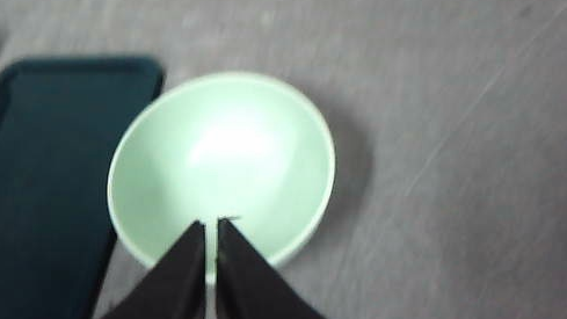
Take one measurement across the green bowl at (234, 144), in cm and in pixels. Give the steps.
Actual size ≈ 13.4 cm
Opposite edges: (109, 208), (331, 144)
Size in the image = √((331 − 109)² + (208 − 144)²) = 231 px
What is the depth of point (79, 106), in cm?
43.4
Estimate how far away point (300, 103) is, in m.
0.317
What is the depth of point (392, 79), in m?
0.373
